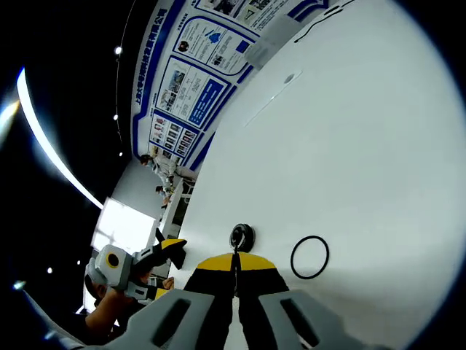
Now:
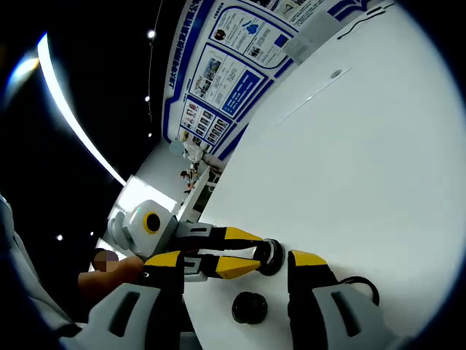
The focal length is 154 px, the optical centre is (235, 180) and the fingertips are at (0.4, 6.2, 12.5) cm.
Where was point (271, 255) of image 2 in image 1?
[242, 238]
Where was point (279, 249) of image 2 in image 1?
[250, 232]
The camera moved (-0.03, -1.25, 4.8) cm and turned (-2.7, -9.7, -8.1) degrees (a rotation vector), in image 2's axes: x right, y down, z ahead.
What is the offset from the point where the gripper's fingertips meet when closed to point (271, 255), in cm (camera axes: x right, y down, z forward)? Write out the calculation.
Same point in image 1: (242, 238)
Lens distortion: too large to triangulate
Estimated depth ~ 14.8 cm
Right of the camera ~ 3.8 cm
Down from the camera ~ 7.9 cm
From the fingertips = (right, down, depth) - fingertips = (3.8, 7.9, 14.8) - (0.4, 6.2, 12.5) = (3.4, 1.7, 2.3) cm
Is that point where the fingertips would close? no
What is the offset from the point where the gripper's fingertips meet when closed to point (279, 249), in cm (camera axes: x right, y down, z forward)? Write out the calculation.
Same point in image 1: (250, 232)
Lens distortion: too large to triangulate
Estimated depth ~ 15.2 cm
Right of the camera ~ 4.8 cm
Down from the camera ~ 7.5 cm
From the fingertips = (right, down, depth) - fingertips = (4.8, 7.5, 15.2) - (0.4, 6.2, 12.5) = (4.4, 1.3, 2.7) cm
Is that point where the fingertips would close? no
